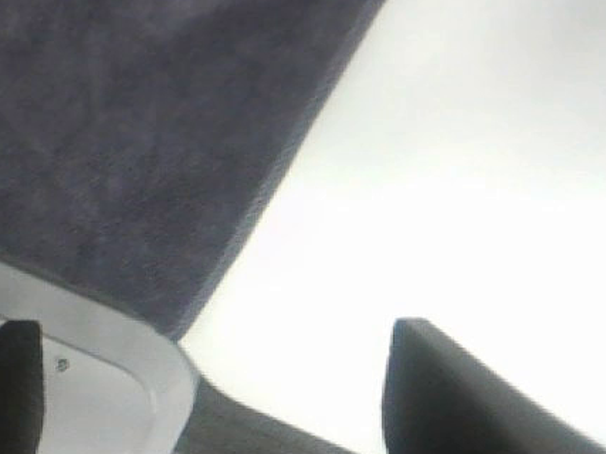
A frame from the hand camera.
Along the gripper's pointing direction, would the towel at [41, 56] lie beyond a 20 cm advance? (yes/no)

No.

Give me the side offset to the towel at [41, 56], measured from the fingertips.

Estimate: 2.3 in to the left.

